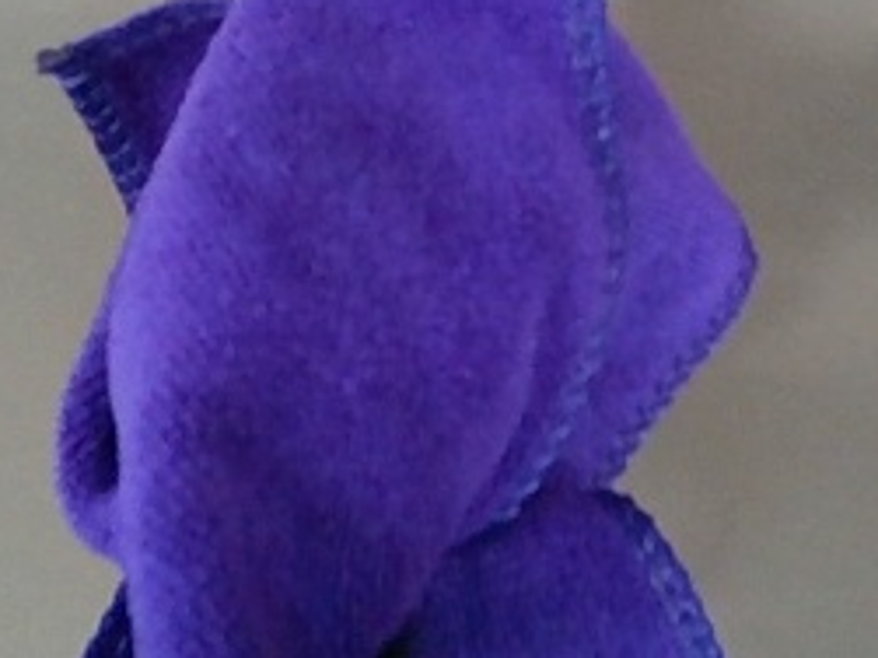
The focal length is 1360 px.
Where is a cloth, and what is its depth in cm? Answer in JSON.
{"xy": [435, 257], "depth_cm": 14.4}
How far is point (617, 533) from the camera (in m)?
0.17
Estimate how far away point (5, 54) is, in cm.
26.8
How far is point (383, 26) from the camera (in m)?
0.15
